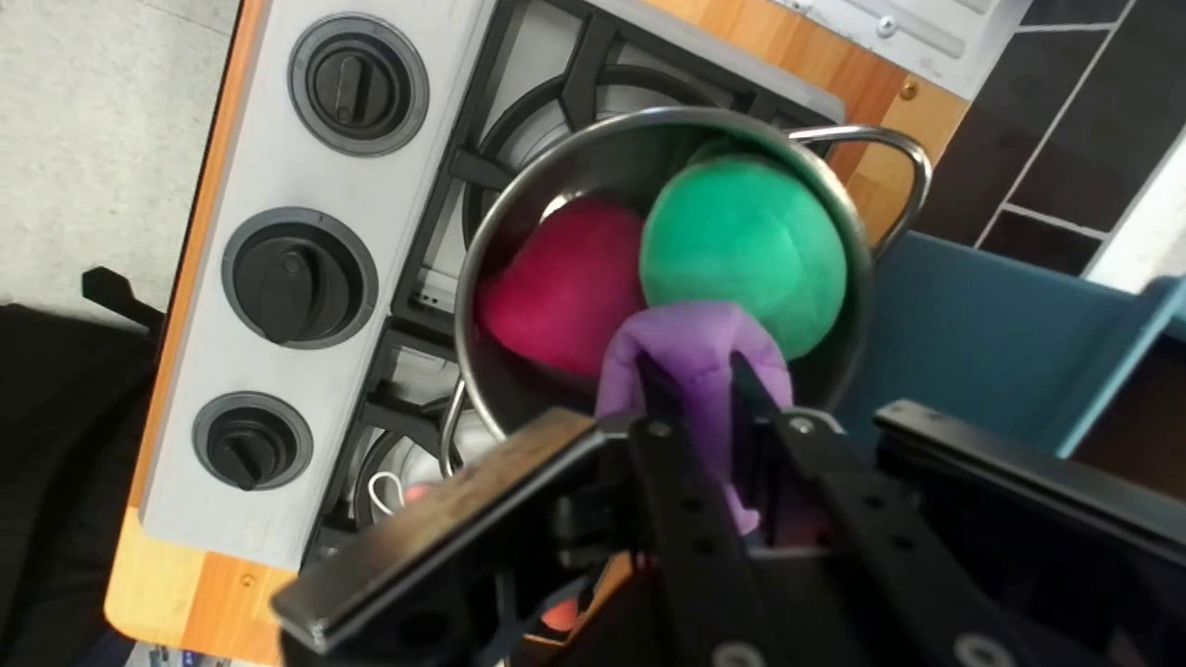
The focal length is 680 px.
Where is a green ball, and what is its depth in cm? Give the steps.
Position in the image: (743, 246)
Edges: (650, 211), (845, 286)
Size in pixels = √((845 − 650)² + (286 − 211)²) = 209 px
Physical size ≈ 5.5 cm
Distance = focal length × physical size / size in pixels = 680 × 5.5 / 209 = 17.9 cm
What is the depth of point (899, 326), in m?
0.22
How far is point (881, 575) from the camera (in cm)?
8.1
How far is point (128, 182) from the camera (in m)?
0.72
